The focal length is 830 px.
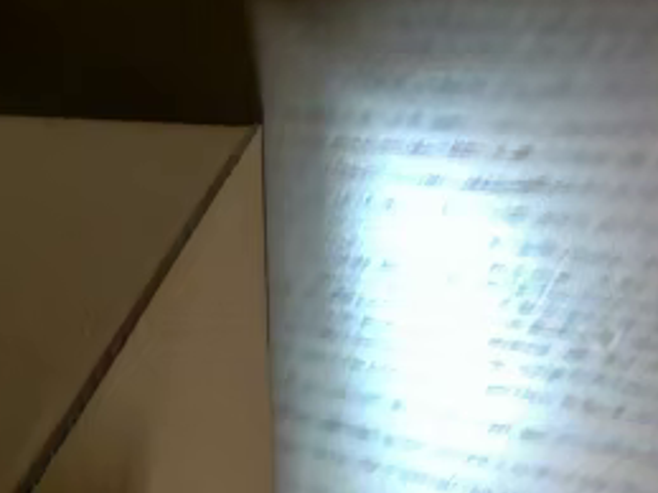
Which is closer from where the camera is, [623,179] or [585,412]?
[623,179]

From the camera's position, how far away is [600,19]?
11.8 centimetres

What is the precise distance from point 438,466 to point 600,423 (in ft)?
0.100

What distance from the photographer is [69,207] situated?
113mm

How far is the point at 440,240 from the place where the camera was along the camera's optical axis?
14.0 centimetres

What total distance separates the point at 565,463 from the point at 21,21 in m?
0.123

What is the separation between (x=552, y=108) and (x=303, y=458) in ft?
0.281

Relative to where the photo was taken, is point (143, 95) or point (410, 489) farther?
point (410, 489)

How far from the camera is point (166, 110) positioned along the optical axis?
0.135 m

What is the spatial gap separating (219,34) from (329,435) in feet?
0.269

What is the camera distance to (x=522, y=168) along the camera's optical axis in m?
0.131

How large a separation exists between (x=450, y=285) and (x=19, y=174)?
7.3 cm

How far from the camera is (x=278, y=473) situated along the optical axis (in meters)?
0.175

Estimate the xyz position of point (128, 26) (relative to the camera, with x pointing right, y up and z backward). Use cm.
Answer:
(-3.2, 3.5, -12.9)

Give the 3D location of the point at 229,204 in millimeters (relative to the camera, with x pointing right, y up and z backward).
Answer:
(-15, 6, -125)

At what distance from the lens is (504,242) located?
0.452 ft

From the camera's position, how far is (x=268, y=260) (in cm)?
14.7

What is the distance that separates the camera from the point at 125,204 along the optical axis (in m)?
0.114

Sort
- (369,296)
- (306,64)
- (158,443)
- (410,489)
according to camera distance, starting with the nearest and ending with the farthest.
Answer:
(158,443)
(306,64)
(369,296)
(410,489)

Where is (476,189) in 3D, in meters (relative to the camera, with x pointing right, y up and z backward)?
(0.022, 0.009, -0.134)

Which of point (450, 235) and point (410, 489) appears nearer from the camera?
point (450, 235)

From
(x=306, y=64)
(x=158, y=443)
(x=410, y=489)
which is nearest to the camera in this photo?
(x=158, y=443)

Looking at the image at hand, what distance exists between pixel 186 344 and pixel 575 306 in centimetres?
6.5
